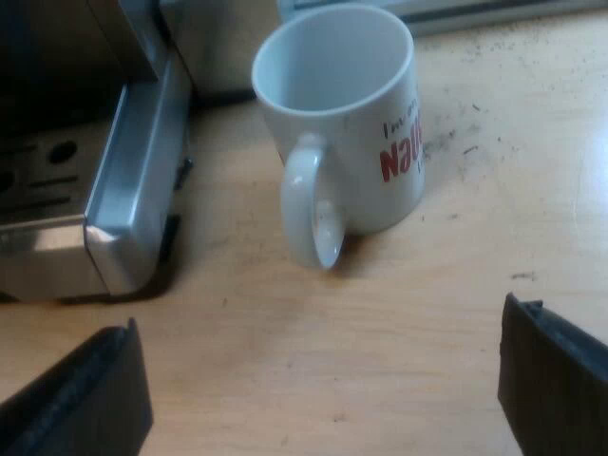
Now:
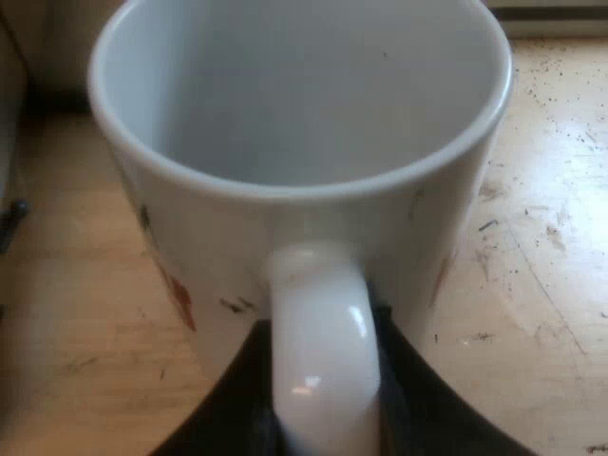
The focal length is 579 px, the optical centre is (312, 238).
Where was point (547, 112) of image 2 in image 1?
[530, 72]
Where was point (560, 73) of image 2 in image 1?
[546, 42]
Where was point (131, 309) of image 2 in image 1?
[246, 214]
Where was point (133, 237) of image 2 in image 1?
[248, 177]
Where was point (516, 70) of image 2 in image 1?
[512, 44]
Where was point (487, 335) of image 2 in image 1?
[457, 215]
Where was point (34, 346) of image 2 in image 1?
[197, 234]
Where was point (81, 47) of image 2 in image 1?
[217, 71]
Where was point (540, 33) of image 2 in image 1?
[534, 14]
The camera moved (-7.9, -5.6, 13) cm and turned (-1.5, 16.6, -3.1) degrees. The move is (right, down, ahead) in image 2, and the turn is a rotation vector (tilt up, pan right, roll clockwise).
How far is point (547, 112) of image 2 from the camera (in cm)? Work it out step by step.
In image 1: (530, 72)
Lens distortion: small
Corrected for the turn = (530, 72) rotated by (1.5, -16.6, 3.1) degrees = (362, 74)
Shift in x = 362 − 547 = -185 px
Pixels from centre = 362 − 312 = 50 px
Depth = (focal length × move right − pixels from centre × move ahead) / shift = (579 × (-7.9) − 50 × 13) / (-185) = (-4574.1 − 650) / (-185) = -5224.1 / (-185) = 28.2 cm
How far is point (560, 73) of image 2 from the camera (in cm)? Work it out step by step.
In image 1: (546, 42)
Lens distortion: small
Corrected for the turn = (546, 42) rotated by (1.5, -16.6, 3.1) degrees = (378, 47)
Shift in x = 378 − 560 = -182 px
Pixels from centre = 378 − 312 = 66 px
Depth = (focal length × move right − pixels from centre × move ahead) / shift = (579 × (-7.9) − 66 × 13) / (-182) = (-4574.1 − 858) / (-182) = -5432.1 / (-182) = 29.8 cm
